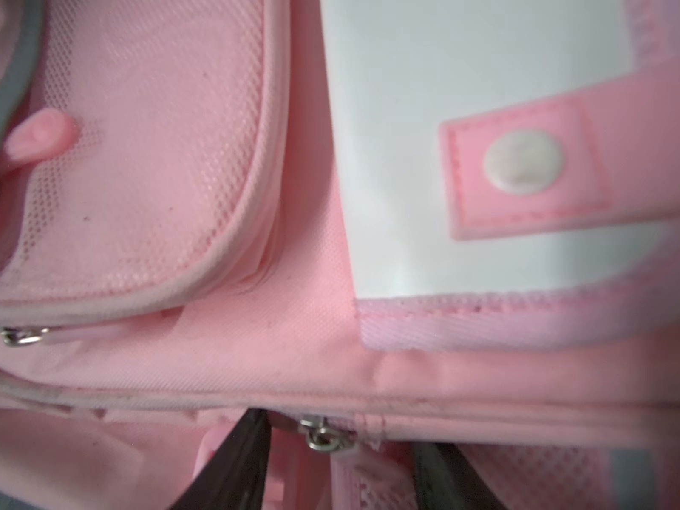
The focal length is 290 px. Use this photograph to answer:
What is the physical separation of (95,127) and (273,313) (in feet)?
0.25

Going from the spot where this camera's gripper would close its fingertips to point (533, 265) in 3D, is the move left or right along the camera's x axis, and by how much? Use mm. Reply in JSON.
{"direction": "right", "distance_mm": 36}

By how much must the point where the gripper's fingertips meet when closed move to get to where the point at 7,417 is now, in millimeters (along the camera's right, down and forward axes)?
(-121, 5, 10)

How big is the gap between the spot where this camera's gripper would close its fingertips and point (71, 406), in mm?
93

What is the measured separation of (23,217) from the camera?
87 millimetres

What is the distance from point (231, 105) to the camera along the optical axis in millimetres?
66

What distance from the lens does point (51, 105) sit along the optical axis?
0.299 ft

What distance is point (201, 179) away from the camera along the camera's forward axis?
0.218 ft

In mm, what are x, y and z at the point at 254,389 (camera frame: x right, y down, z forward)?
(-23, 35, 79)

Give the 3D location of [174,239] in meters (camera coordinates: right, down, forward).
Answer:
(-0.038, -0.003, 0.066)

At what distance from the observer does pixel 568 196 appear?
4.9 cm

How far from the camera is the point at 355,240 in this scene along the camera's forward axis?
6.4cm

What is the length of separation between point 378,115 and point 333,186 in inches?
0.75

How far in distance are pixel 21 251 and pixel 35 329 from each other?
0.071ft

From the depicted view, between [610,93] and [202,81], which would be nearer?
[610,93]

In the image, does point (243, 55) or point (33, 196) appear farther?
point (33, 196)

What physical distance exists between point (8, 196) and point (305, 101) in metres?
0.10

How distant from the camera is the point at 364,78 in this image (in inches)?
2.40

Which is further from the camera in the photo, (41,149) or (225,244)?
(41,149)

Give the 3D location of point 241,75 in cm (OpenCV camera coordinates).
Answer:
(-2.3, -3.9, 6.6)

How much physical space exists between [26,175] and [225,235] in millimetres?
80

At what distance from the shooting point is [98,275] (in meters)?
0.07

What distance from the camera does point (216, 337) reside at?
82 millimetres
